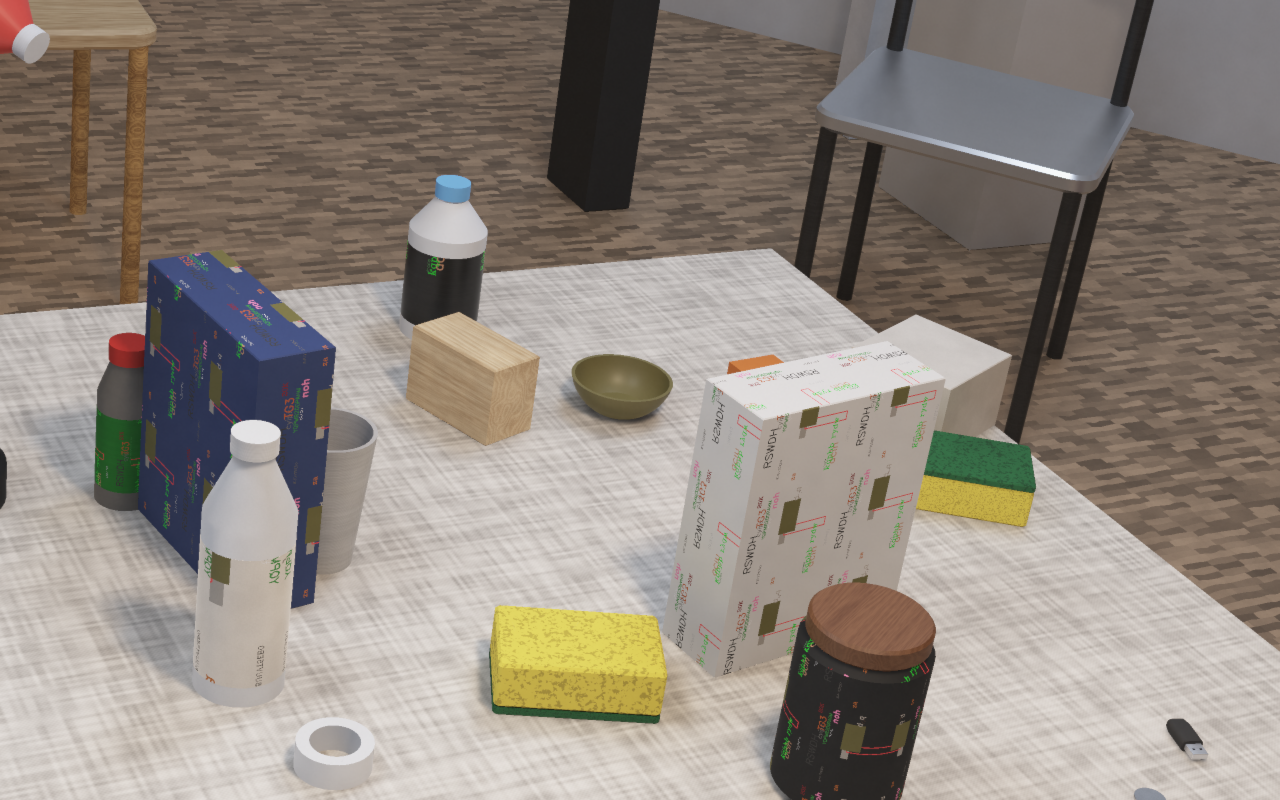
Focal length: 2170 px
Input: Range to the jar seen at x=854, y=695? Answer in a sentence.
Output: From the viewpoint of this photo, the jar seen at x=854, y=695 is 1.3 m away.
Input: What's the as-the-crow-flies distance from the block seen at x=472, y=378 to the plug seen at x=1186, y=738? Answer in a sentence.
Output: The block seen at x=472, y=378 and the plug seen at x=1186, y=738 are 0.6 m apart.
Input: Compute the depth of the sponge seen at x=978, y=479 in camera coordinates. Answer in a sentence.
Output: The sponge seen at x=978, y=479 has a depth from the camera of 1.7 m.
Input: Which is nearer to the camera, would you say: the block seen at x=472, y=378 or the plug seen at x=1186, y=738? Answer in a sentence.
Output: Looking at the block seen at x=472, y=378 and the plug seen at x=1186, y=738, the camera sits closer to the plug.
